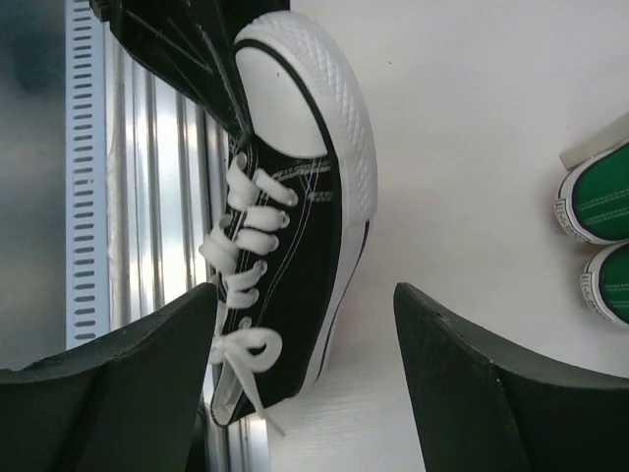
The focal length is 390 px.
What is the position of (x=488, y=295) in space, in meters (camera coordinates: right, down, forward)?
(0.154, 0.050, 0.339)

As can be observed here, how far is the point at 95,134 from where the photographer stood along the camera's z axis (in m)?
0.371

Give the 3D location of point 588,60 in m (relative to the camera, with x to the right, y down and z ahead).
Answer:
(0.270, -0.176, 0.375)

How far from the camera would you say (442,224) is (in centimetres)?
35.1

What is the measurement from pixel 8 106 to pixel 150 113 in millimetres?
144

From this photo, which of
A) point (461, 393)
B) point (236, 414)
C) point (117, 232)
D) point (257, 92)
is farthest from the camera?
point (117, 232)

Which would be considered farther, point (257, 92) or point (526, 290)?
point (526, 290)

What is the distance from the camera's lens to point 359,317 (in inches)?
13.31

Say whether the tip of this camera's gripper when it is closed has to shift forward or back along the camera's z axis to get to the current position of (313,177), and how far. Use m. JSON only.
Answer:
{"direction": "forward", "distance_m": 0.028}

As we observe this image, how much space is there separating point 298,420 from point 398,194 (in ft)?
0.714

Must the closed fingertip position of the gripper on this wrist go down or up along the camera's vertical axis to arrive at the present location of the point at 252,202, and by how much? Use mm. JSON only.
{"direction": "up", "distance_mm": 39}

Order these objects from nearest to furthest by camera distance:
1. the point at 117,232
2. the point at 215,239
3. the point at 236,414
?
the point at 215,239, the point at 236,414, the point at 117,232

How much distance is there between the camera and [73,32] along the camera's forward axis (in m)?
0.390

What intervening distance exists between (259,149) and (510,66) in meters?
0.316

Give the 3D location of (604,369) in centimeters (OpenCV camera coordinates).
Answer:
(24.9, 11.2, 32.7)

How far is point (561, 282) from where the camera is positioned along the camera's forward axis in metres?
0.340

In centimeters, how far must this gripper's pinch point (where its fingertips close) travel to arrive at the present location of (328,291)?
5.9

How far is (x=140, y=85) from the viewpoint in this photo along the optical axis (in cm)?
37.9

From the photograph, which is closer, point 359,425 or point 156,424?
point 156,424

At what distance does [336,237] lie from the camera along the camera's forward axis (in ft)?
0.630

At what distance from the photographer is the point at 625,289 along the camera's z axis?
0.266 meters

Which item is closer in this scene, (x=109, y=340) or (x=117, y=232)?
(x=109, y=340)

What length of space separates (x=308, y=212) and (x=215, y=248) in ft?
0.170

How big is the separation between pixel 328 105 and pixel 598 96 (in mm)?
350

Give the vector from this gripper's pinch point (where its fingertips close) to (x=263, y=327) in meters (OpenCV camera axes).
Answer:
(-0.024, 0.028, 0.060)

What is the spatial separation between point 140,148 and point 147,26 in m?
0.210

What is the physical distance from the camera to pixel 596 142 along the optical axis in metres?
0.313
